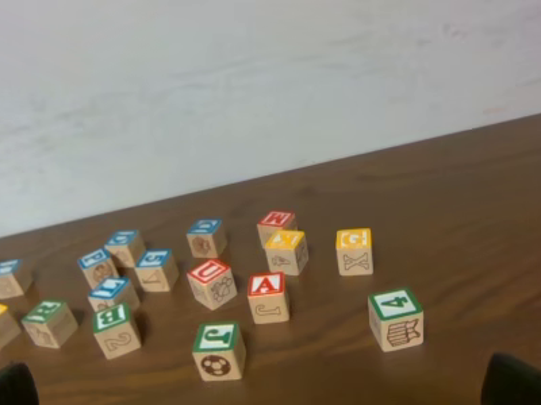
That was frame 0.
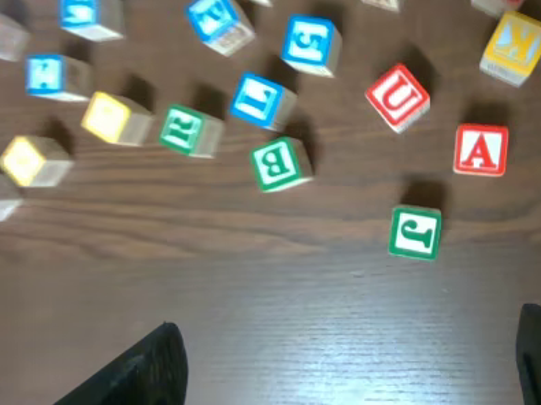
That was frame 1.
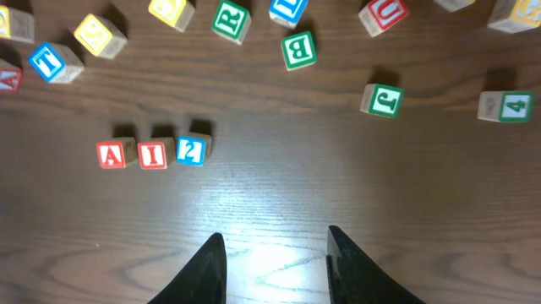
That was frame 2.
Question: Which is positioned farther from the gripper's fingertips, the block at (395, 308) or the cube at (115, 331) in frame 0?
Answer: The cube

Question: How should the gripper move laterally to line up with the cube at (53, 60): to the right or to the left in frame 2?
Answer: Left

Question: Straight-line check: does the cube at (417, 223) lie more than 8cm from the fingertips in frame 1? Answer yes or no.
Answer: Yes

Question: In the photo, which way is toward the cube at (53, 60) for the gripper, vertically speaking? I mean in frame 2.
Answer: Up

